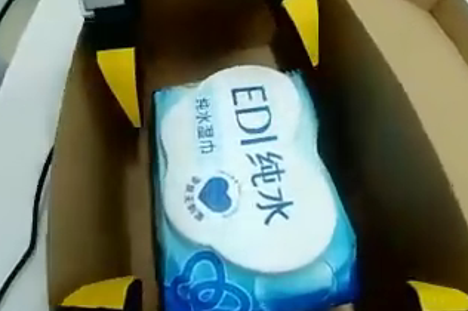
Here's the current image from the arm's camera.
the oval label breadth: 0.074 m
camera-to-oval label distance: 0.128 m
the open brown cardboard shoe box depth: 0.134 m
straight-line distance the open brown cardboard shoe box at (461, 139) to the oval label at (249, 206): 0.109 m
